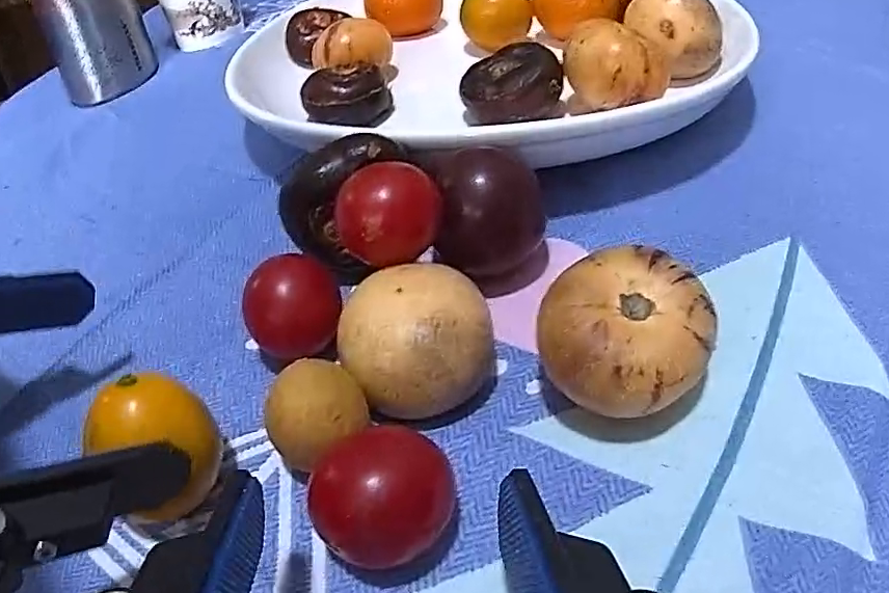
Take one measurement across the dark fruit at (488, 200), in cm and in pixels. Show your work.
Real span ≈ 4.1 cm
Opposite edges: (486, 146), (493, 280)
Span in pixels = √((493 − 486)² + (280 − 146)²) = 134 px
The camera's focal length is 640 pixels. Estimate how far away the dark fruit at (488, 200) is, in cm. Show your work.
Depth = focal length × real span / span in pixels = 640 × 4.1 / 134 = 19.6 cm
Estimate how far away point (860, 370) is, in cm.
14.8
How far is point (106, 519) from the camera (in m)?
0.118
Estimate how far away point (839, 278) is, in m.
0.173
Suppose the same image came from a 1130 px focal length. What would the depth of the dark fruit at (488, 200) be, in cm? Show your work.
Depth = focal length × real span / span in pixels = 1130 × 4.1 / 134 = 34.6 cm
